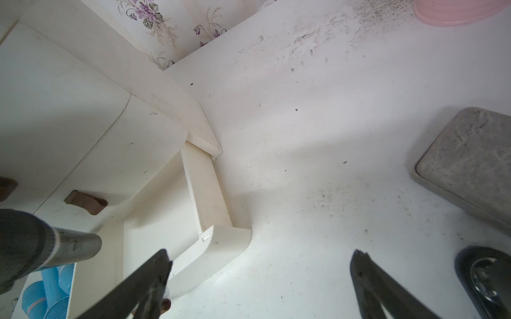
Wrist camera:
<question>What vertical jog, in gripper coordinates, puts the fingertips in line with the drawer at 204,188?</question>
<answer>down by 4.7 centimeters</answer>
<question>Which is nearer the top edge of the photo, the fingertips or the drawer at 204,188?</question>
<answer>the drawer at 204,188</answer>
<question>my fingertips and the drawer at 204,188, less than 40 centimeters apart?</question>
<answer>yes</answer>
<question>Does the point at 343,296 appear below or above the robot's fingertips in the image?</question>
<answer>below</answer>
